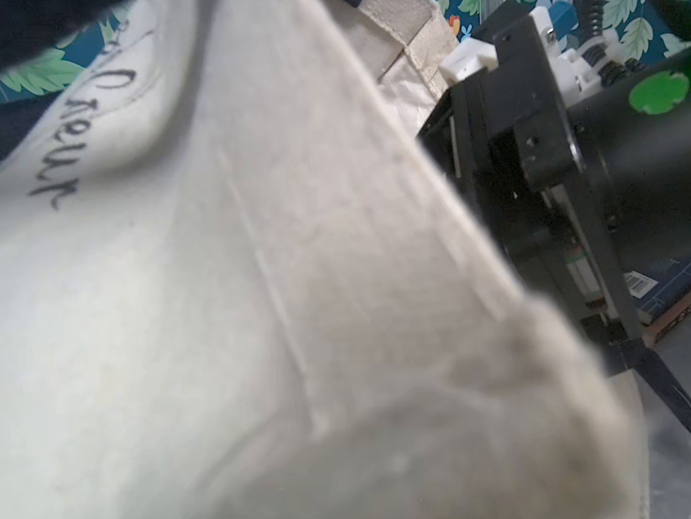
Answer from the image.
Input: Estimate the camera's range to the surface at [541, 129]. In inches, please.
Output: Roughly 3.8 in.
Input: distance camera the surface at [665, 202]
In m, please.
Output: Roughly 0.103 m.
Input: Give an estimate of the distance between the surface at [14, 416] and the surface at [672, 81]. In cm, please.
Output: Roughly 15.7 cm.
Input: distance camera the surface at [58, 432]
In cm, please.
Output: Roughly 8.5 cm.
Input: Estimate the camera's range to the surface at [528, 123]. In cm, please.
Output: Roughly 10.0 cm.
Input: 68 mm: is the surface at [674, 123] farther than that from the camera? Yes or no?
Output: Yes.
